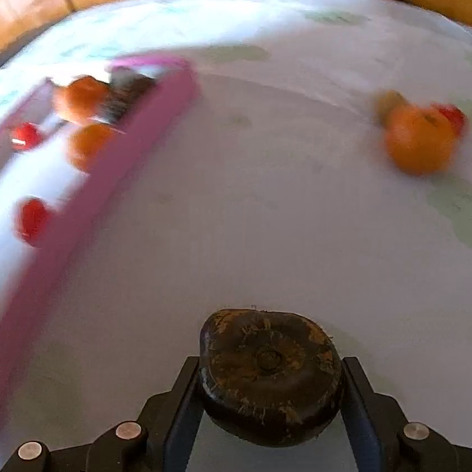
| grip width for the dark brown fruit (m) | 0.04 |
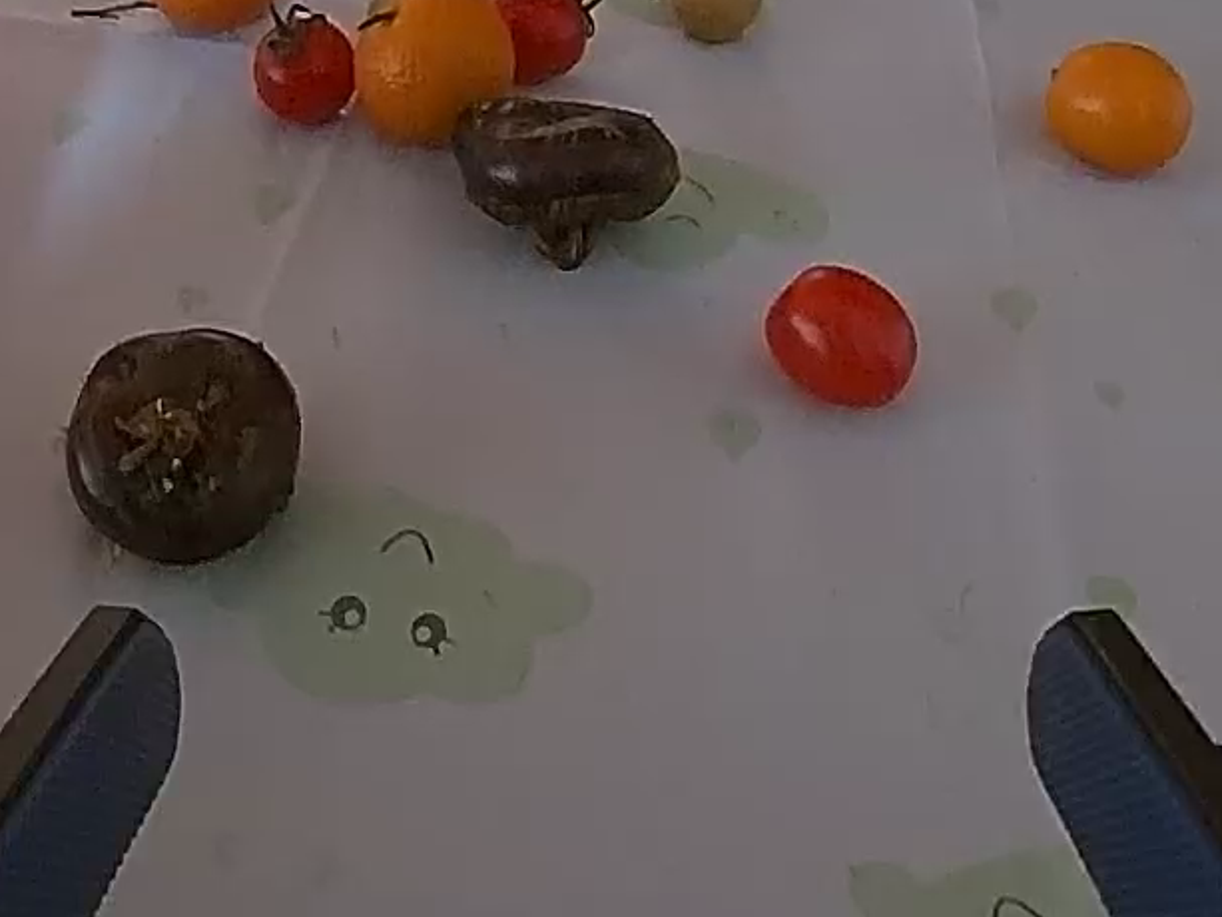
| grip width for the red tomato (m) | 0.03 |
